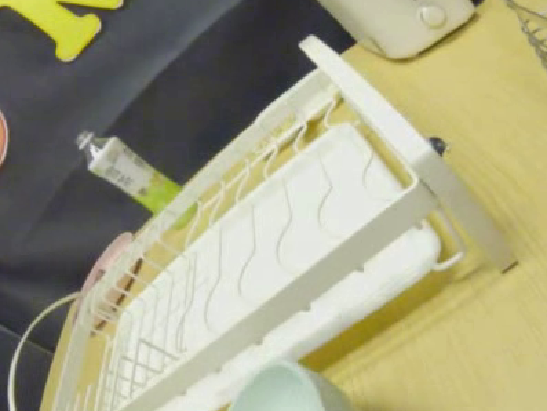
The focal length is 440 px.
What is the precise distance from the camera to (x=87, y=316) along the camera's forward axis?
42.5cm

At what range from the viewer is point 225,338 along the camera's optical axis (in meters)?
0.204

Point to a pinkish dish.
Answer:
(106, 258)

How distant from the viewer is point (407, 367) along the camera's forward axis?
0.193 metres

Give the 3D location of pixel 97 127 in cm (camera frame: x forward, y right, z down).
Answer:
(83.2, -35.7, -18.8)

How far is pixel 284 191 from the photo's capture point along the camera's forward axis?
0.436 meters

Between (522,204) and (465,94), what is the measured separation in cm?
18.3

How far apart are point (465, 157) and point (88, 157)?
504 mm

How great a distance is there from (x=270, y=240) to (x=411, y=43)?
298 millimetres

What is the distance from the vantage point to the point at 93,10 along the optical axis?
0.718 m

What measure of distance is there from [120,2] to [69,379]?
728mm

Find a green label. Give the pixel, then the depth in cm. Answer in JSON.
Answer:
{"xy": [132, 170], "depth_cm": 60.0}

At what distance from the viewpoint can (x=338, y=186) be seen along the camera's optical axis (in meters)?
0.366

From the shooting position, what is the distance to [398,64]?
0.523 m

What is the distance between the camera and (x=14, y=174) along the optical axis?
0.853 metres

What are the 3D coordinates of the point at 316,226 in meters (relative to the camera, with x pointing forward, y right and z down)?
(0.343, 0.033, 0.019)

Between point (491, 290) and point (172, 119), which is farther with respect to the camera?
point (172, 119)

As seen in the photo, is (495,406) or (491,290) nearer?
(495,406)

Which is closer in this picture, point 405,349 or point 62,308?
point 405,349

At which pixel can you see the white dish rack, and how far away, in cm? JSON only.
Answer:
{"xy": [259, 279], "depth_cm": 34.3}
